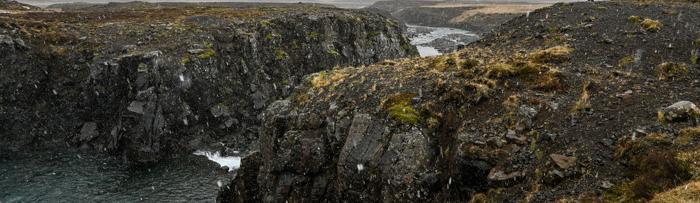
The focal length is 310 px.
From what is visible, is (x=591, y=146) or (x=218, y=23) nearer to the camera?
(x=591, y=146)

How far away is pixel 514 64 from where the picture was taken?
749 inches

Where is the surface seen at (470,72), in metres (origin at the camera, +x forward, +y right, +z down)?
(19.38, 7.45, -1.80)

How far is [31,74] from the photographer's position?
131ft

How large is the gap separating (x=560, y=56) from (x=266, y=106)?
1447 inches

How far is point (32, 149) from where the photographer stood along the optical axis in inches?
1475

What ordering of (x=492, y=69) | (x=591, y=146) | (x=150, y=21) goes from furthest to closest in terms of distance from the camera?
(x=150, y=21) > (x=492, y=69) > (x=591, y=146)

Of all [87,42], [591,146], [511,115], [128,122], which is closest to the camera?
[591,146]

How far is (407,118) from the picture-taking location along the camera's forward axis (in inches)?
623

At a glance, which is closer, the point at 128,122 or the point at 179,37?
the point at 128,122

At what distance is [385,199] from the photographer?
1413 cm

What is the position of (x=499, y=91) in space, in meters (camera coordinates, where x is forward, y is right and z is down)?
(16.48, 7.85, -0.53)

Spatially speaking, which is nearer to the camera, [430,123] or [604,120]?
[604,120]

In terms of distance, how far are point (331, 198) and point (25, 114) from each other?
150 ft

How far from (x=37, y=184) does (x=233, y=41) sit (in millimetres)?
26447

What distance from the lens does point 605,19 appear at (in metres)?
25.7

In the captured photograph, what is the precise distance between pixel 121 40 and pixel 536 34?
164ft

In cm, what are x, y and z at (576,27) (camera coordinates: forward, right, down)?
(2520, 1822, -594)

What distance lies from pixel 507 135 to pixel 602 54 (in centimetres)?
1161

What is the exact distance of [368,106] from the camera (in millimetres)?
17891

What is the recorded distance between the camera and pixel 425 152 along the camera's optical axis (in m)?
14.5

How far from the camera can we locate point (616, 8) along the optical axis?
2889 cm

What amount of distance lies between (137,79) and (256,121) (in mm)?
14859
